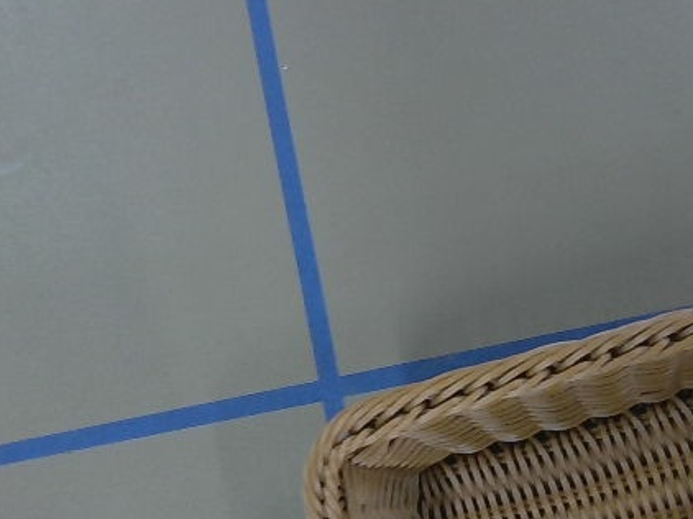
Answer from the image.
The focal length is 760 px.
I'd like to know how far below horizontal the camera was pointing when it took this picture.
76°.
